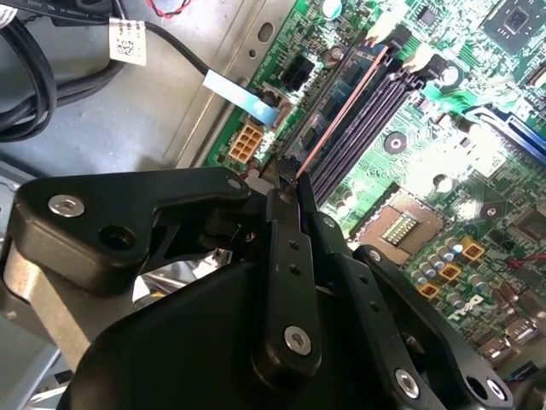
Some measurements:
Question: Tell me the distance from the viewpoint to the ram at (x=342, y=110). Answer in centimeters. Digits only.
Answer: 16.3

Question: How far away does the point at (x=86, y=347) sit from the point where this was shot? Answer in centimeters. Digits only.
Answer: 6.0

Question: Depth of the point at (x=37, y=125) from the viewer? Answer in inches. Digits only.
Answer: 6.4

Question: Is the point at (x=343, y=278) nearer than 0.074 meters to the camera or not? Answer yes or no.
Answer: no

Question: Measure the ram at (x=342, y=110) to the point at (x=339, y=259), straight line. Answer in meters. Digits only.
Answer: 0.088

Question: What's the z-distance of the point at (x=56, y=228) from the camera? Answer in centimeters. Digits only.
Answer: 6.5

